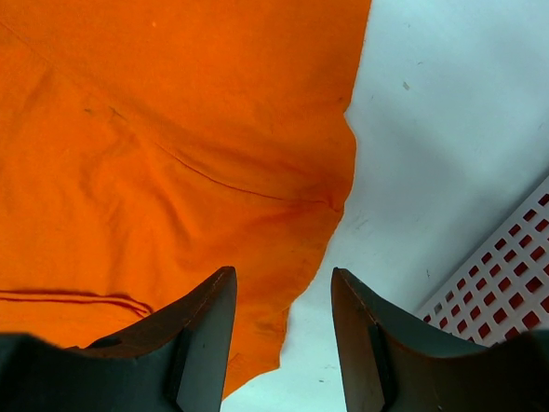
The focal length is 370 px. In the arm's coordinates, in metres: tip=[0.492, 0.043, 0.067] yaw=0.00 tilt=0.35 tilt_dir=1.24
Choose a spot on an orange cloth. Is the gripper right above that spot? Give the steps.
Orange cloth: pixel (170, 139)
Spot straight below the gripper: (271, 209)
Error right in the image ~ -0.047 m
Error up in the image ~ 0.040 m
Image right, in the arm's axes = (cos(yaw), sin(yaw)) = (cos(0.00), sin(0.00)) = (1.000, 0.000)
Image up, in the arm's axes = (-sin(yaw), cos(yaw)) = (0.000, 1.000)
Move = error right * image right + error up * image up = -0.047 * (1.000, 0.000) + 0.040 * (0.000, 1.000) = (-0.047, 0.040) m
Target = tip + move = (0.492, 0.043) + (-0.047, 0.040) = (0.445, 0.083) m
Length of the move = sqrt((-0.047)**2 + 0.040**2) = 0.062 m
Lined up (within 0.02 m)? 0.062 >= 0.02, so no
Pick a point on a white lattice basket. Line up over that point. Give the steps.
White lattice basket: pixel (518, 284)
Spot straight below the gripper: (271, 209)
Error right in the image ~ 0.112 m
Error up in the image ~ -0.021 m
Image right, in the arm's axes = (cos(yaw), sin(yaw)) = (cos(0.00), sin(0.00)) = (1.000, 0.000)
Image up, in the arm's axes = (-sin(yaw), cos(yaw)) = (0.000, 1.000)
Move = error right * image right + error up * image up = 0.112 * (1.000, 0.000) + (-0.021) * (0.000, 1.000) = (0.112, -0.021) m
Target = tip + move = (0.492, 0.043) + (0.112, -0.021) = (0.604, 0.022) m
Length of the move = sqrt(0.112**2 + (-0.021)**2) = 0.114 m
Already lined up (within 0.02 m)? 0.114 >= 0.02, so no
